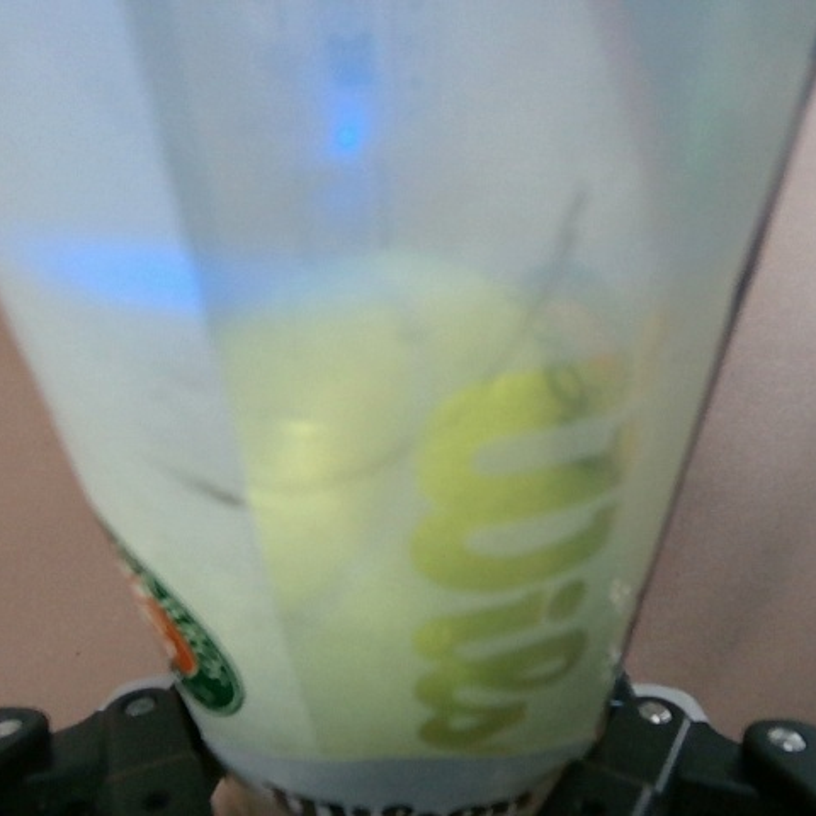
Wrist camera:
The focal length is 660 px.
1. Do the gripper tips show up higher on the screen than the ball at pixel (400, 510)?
nope
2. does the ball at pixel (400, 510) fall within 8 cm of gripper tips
nope
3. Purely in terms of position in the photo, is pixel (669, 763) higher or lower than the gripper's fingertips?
lower
